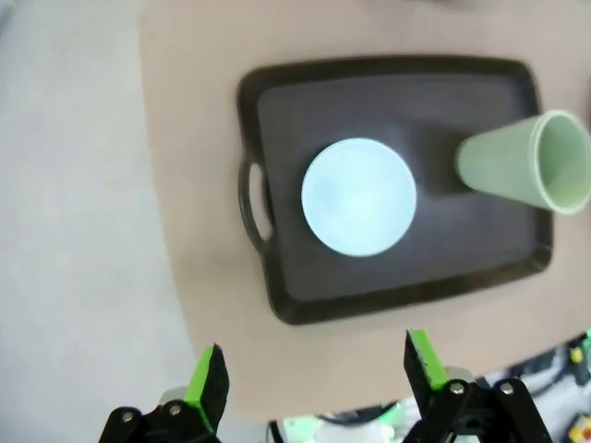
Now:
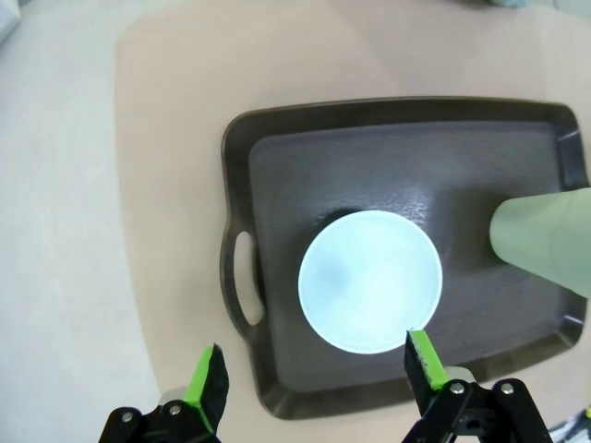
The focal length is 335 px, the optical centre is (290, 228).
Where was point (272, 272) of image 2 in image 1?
[280, 195]
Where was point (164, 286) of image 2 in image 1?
[191, 212]
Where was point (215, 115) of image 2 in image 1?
[229, 73]
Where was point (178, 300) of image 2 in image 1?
[203, 223]
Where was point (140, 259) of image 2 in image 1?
[170, 191]
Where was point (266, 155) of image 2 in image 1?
[271, 102]
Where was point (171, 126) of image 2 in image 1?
[193, 83]
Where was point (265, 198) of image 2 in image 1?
[272, 136]
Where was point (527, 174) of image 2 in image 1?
[489, 118]
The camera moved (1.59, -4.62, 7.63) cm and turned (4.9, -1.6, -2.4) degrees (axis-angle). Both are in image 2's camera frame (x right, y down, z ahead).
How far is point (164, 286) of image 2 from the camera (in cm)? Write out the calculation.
In image 1: (191, 212)
Lens distortion: too large to triangulate
Depth by eye ≈ 29.9 cm
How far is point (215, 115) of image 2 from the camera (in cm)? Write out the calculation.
In image 1: (229, 73)
Lens distortion: too large to triangulate
Depth by eye ≈ 29.3 cm
